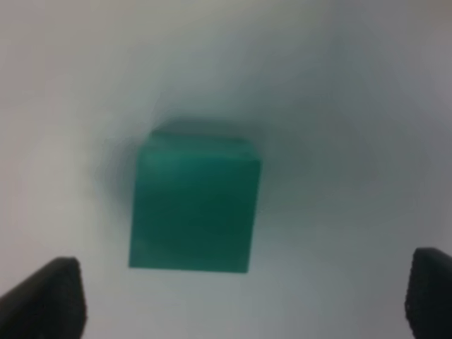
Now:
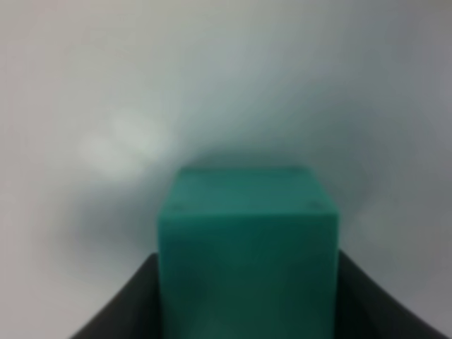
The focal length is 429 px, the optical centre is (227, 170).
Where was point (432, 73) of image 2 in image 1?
[356, 59]
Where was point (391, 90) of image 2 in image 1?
[327, 72]
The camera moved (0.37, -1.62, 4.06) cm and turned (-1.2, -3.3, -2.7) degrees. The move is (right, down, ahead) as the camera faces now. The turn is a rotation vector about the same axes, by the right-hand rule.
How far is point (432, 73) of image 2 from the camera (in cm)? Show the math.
Match in image 1: (356, 59)
Lens distortion: small
Without the rotation = (356, 59) rotated by (1.2, 3.3, 2.7) degrees = (390, 54)
Parallax in x = 390 - 432 = -42 px
Pixels from centre = 390 - 227 = 163 px
Depth = (focal length * move right - pixels from centre * move ahead) / parallax = (429 * 0.37 - 163 * 4.06) / (-42) = (158.73 - 661.78) / (-42) = -503.05 / (-42) = 12.0 cm
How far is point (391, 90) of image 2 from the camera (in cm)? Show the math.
Match in image 1: (327, 72)
Lens distortion: small
Without the rotation = (327, 72) rotated by (1.2, 3.3, 2.7) degrees = (359, 66)
Parallax in x = 359 - 391 = -32 px
Pixels from centre = 359 - 227 = 132 px
Depth = (focal length * move right - pixels from centre * move ahead) / parallax = (429 * 0.37 - 132 * 4.06) / (-32) = (158.73 - 535.92) / (-32) = -377.19 / (-32) = 11.8 cm
